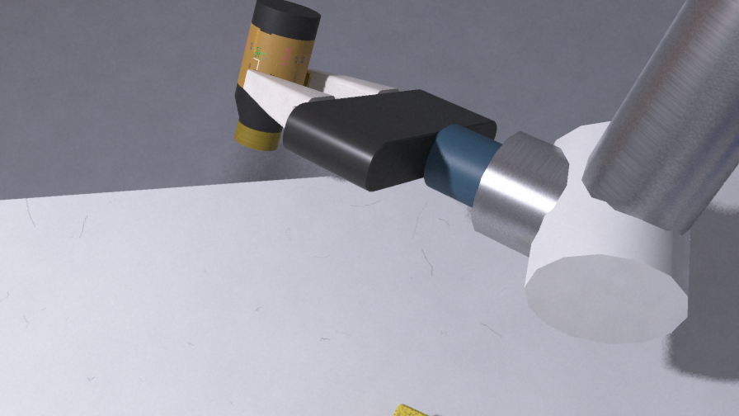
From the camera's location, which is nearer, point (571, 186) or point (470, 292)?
point (571, 186)

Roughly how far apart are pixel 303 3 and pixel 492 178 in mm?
1509

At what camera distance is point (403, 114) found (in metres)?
0.563

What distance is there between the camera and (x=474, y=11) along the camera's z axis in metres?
1.916

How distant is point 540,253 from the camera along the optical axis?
0.481 metres

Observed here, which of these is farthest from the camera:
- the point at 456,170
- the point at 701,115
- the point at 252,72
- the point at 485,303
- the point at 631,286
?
the point at 485,303

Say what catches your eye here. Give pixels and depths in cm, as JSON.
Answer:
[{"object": "bottle", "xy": [274, 56], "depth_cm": 59.2}]

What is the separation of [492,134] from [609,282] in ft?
0.575

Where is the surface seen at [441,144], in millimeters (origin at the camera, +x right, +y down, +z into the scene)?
(42, -36, 539)

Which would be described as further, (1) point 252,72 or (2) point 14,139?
(2) point 14,139

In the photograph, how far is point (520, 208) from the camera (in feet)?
1.652

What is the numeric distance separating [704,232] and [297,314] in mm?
291

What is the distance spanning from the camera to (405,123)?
545 millimetres

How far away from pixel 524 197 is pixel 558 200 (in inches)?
0.73

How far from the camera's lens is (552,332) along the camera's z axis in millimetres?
612

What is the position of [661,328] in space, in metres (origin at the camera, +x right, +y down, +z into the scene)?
(0.154, 0.064, 0.492)

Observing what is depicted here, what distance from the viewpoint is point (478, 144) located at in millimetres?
535

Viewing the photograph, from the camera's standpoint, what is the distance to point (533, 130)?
5.619 feet
